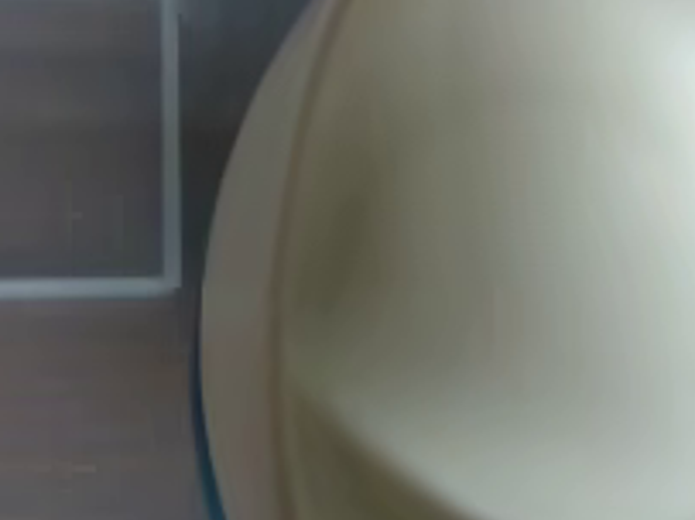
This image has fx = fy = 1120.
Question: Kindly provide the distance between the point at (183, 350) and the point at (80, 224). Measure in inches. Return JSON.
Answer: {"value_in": 1.4}

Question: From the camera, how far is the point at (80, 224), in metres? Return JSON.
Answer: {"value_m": 0.247}

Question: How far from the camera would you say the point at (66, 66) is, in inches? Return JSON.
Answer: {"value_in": 10.0}

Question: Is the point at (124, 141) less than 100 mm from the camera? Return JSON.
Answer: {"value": false}

